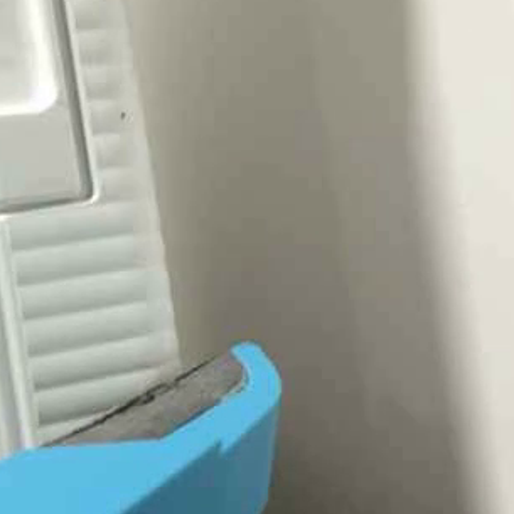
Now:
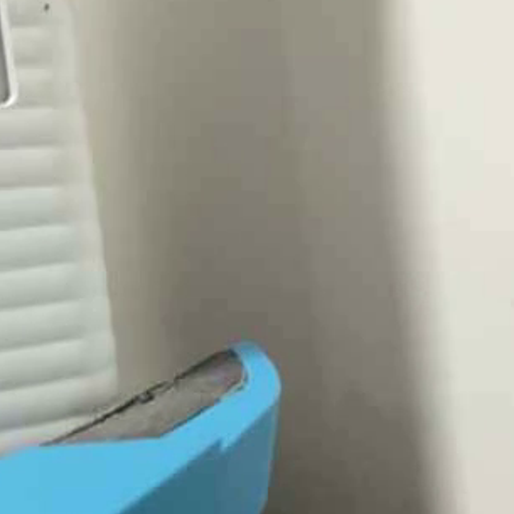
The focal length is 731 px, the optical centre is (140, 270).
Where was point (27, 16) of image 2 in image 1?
[107, 124]
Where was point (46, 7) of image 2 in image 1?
[122, 115]
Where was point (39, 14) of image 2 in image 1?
[117, 122]
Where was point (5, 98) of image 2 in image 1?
[90, 196]
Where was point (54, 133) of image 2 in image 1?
[132, 223]
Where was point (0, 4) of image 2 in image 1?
[84, 116]
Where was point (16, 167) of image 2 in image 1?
[100, 254]
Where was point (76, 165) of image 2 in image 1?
[151, 250]
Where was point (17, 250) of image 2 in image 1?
[104, 325]
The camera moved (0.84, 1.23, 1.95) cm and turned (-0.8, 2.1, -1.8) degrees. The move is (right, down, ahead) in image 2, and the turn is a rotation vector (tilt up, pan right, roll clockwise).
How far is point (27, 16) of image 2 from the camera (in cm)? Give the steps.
Same point in image 1: (107, 124)
Lens distortion: small
Corrected for the turn = (107, 124) rotated by (0.8, -2.1, 1.8) degrees = (85, 112)
Parallax in y = 112 - 16 = 96 px
Pixels from centre = 112 - 270 = -158 px
Depth = (focal length * move down - pixels from centre * move ahead) / parallax = (731 * 1.23 - (-158) * 1.95) / 96 = (899.13 - (-308.1)) / 96 = 1207.23 / 96 = 12.6 cm
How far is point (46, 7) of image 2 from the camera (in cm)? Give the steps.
Same point in image 1: (122, 115)
Lens distortion: small
Corrected for the turn = (122, 115) rotated by (0.8, -2.1, 1.8) degrees = (100, 103)
Parallax in y = 103 - 7 = 96 px
Pixels from centre = 103 - 270 = -167 px
Depth = (focal length * move down - pixels from centre * move ahead) / parallax = (731 * 1.23 - (-167) * 1.95) / 96 = (899.13 - (-325.65)) / 96 = 1224.78 / 96 = 12.8 cm
